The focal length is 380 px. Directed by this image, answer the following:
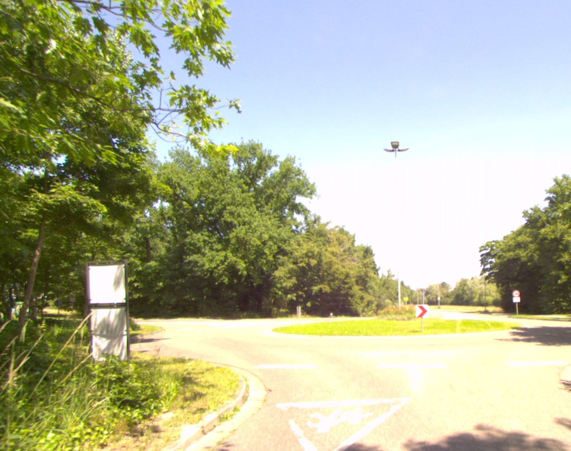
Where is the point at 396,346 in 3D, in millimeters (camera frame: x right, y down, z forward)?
(3605, 3917, 11721)

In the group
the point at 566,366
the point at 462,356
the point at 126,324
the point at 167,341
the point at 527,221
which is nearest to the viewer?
the point at 566,366

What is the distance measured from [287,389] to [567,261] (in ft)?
113

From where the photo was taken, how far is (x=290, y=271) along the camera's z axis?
38006 mm

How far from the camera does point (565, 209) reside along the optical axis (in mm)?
12990

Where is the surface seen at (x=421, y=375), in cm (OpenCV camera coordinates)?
(282, 312, 728)

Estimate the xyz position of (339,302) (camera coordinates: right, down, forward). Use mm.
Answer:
(5380, 7601, 37784)

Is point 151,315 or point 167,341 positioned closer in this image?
point 167,341

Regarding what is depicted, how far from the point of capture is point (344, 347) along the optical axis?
1230 cm

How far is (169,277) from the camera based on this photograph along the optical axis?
42045 millimetres

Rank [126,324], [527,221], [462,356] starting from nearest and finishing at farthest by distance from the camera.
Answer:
[462,356] < [126,324] < [527,221]

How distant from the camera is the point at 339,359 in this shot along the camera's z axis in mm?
9729

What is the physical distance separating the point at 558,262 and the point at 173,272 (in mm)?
37710

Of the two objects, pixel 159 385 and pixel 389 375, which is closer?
pixel 159 385

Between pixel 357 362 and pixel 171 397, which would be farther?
pixel 357 362

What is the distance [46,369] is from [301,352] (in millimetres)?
6213

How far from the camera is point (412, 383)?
6649mm

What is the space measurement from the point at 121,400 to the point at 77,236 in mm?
13655

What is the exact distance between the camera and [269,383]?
25.7 ft

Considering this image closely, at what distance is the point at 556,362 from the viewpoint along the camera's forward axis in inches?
309

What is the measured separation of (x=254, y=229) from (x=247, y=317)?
9.71 metres

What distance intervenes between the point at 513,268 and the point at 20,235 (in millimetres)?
48050

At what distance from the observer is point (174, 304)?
1929 inches
